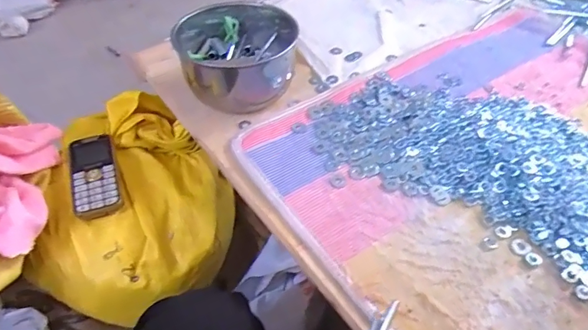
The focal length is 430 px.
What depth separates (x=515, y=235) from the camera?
0.445m

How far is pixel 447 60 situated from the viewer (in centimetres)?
67.6

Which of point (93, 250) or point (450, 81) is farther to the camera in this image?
point (450, 81)

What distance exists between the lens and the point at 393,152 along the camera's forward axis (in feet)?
1.697

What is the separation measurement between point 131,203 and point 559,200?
1.656ft

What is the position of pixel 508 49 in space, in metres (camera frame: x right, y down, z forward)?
(0.357, -0.193, 0.700)

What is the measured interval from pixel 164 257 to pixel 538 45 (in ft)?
2.248

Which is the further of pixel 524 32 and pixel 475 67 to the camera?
pixel 524 32

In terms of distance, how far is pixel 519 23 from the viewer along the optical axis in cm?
75.6

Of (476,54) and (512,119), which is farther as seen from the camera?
(476,54)

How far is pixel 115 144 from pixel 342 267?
36.8 centimetres

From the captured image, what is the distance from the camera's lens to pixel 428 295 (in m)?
0.399

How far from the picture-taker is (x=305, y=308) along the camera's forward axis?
646 mm

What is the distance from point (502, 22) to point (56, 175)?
0.773m

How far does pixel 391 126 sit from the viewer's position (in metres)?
0.554

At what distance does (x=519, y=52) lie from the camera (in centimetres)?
69.8

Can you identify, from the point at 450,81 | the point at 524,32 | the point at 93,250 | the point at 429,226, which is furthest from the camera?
the point at 524,32

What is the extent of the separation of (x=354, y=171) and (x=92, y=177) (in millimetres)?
330

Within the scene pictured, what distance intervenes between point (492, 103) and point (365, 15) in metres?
0.292

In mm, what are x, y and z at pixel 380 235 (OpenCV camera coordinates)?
(90, 73, 442)

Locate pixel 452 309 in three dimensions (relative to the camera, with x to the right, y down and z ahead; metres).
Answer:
(0.146, 0.132, 0.391)

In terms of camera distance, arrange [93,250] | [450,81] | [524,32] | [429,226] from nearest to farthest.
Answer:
1. [429,226]
2. [93,250]
3. [450,81]
4. [524,32]

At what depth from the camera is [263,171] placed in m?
0.503
